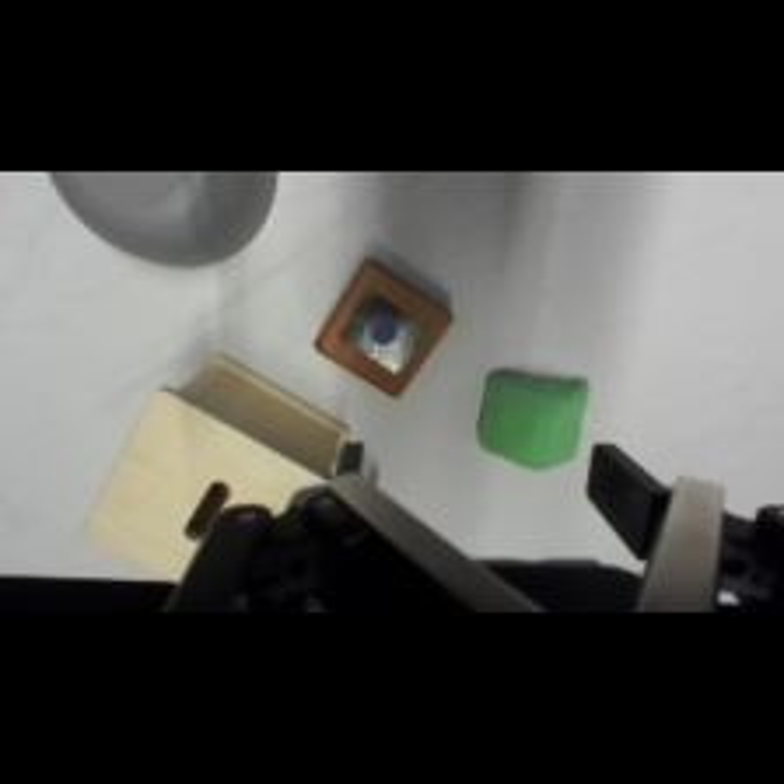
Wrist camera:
the wood-framed block at 383,330 width (real) - 8.9 centimetres
the wood-framed block at 383,330 camera distance - 36.0 centimetres
